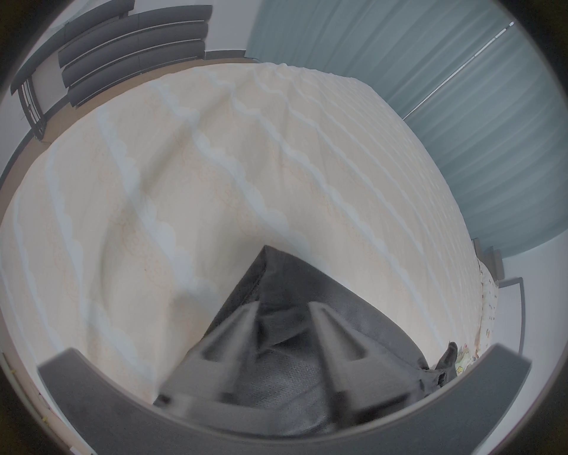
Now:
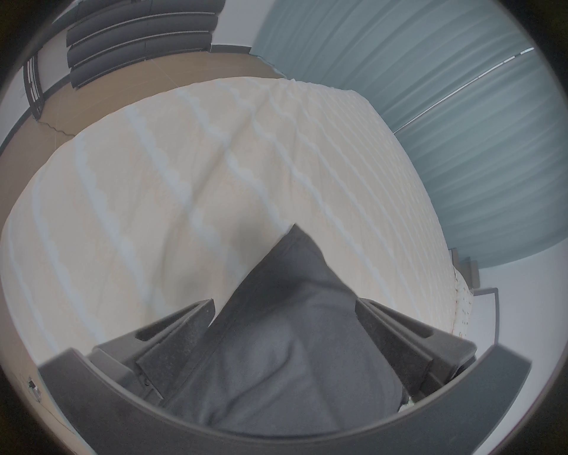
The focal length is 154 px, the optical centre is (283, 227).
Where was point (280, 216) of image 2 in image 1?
[264, 205]
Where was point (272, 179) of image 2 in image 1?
[253, 157]
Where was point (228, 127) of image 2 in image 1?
[200, 106]
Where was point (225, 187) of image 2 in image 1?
[187, 171]
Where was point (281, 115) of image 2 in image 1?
[268, 92]
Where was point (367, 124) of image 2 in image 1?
[372, 106]
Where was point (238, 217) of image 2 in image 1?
[201, 208]
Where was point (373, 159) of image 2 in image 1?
[385, 140]
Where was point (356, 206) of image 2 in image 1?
[371, 190]
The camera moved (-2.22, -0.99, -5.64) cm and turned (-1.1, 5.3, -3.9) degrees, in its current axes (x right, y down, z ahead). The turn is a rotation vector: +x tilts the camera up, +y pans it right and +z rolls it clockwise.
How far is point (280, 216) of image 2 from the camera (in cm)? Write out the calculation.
In image 1: (264, 205)
Lens distortion: small
With the camera's turn undone = (264, 205) rotated by (1.1, -5.3, 3.9) degrees = (251, 200)
Parallax in x = 251 − 280 = -29 px
Pixels from centre = 251 − 283 = -32 px
Depth = (focal length × move right − pixels from centre × move ahead) / parallax = (154 × (-2.22) − (-32) × (-5.64)) / (-29) = (-341.88 − 180.48) / (-29) = -522.36 / (-29) = 18.0 cm
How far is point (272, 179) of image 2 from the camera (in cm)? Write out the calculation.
In image 1: (253, 157)
Lens distortion: small
With the camera's turn undone = (253, 157) rotated by (1.1, -5.3, 3.9) degrees = (243, 149)
Parallax in y = 149 − 179 = -30 px
Pixels from centre = 149 − 227 = -78 px
Depth = (focal length × move down − pixels from centre × move ahead) / parallax = (154 × (-0.99) − (-78) × (-5.64)) / (-30) = (-152.46 − 439.92) / (-30) = -592.38 / (-30) = 19.7 cm
